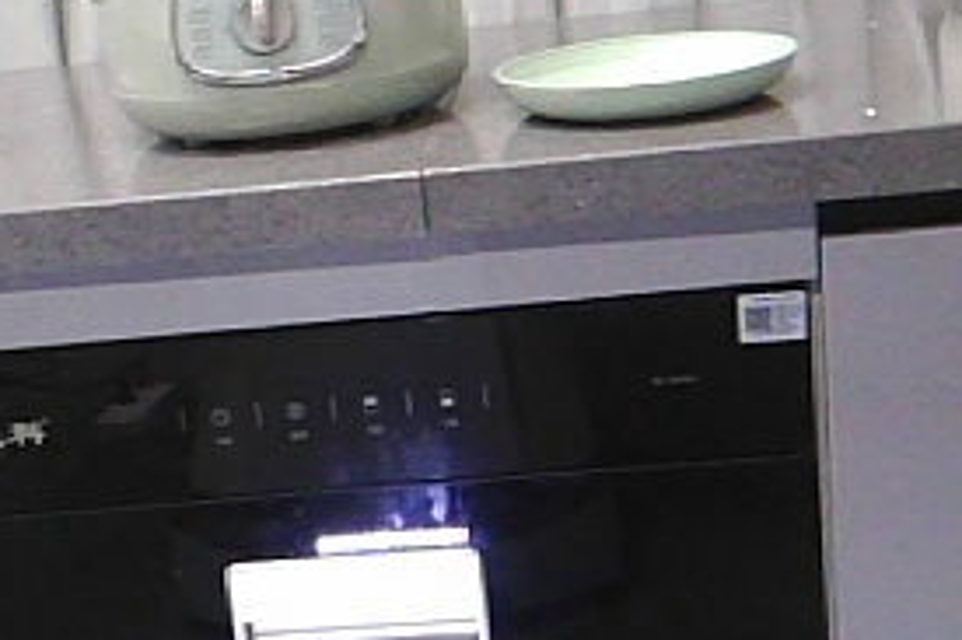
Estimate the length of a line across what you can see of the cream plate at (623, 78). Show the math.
True size ≈ 18.6 cm
Edge pixels: (506, 89), (788, 63)
Size in the image = √((788 - 506)² + (89 - 63)²) = 283 px
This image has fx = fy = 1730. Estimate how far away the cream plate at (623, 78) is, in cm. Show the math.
Depth = focal length × true size / size in the image = 1730 × 18.6 / 283 = 113.7 cm
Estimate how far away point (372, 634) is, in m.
1.122
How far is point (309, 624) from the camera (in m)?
1.124
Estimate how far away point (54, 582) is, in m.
1.135
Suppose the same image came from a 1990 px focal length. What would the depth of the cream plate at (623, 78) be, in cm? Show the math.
Depth = focal length × true size / size in the image = 1990 × 18.6 / 283 = 130.8 cm
